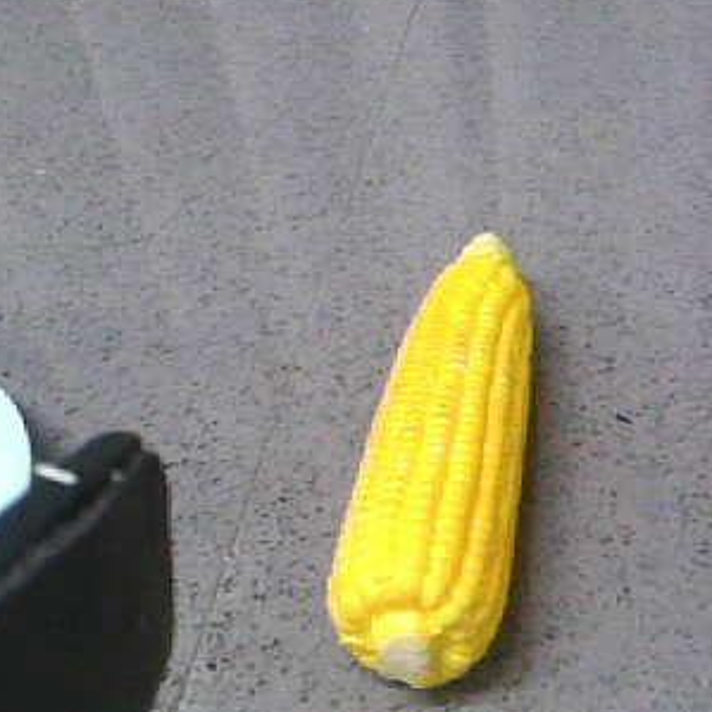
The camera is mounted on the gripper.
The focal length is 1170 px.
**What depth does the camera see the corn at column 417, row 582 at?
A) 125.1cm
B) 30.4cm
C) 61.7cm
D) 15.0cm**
B

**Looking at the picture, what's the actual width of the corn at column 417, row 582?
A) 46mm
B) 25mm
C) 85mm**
A

